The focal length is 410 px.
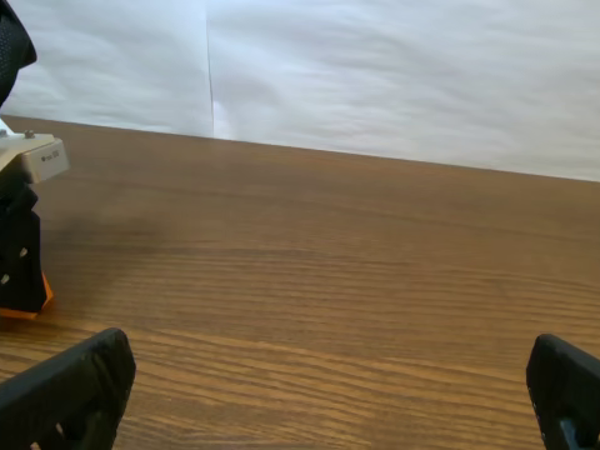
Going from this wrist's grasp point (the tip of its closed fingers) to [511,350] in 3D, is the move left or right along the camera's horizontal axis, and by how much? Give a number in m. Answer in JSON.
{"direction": "right", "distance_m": 0.162}

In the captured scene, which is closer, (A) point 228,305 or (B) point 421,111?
(A) point 228,305

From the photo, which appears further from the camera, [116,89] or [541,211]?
[116,89]

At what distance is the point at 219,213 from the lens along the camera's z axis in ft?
1.55

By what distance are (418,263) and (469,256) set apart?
0.196 feet

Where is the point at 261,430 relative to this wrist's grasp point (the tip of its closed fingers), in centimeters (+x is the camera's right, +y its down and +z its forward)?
(-3.1, 9.6, 15.6)

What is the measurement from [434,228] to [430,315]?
14.5cm

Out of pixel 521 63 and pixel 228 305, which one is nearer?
pixel 228 305

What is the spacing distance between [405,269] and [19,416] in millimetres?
362

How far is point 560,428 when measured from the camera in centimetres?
8.2

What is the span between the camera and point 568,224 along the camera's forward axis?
48.3cm

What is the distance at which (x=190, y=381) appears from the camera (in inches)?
11.13

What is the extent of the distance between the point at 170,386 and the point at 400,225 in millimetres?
295

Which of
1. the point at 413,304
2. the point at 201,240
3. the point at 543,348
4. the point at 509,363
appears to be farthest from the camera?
the point at 201,240

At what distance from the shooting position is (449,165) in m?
0.61

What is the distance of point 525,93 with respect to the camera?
1.778ft

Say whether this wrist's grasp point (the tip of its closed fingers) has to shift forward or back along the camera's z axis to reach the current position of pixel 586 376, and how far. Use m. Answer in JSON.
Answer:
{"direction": "back", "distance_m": 0.025}

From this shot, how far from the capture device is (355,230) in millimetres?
453

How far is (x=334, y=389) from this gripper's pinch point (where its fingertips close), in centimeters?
20.1

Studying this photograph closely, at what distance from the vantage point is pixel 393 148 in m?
0.62

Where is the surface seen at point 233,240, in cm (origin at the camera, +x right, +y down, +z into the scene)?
(-6.8, 1.6, 42.9)

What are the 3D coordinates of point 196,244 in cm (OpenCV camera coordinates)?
(-10.3, 2.0, 42.1)

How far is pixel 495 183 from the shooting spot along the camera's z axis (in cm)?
57.1

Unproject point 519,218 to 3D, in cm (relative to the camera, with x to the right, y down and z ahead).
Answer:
(27.3, -0.9, 48.9)

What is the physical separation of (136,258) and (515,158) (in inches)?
20.97

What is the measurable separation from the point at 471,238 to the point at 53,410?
44.2cm

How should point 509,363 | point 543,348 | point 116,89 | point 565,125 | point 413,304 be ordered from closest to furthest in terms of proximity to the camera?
point 543,348 < point 509,363 < point 413,304 < point 565,125 < point 116,89
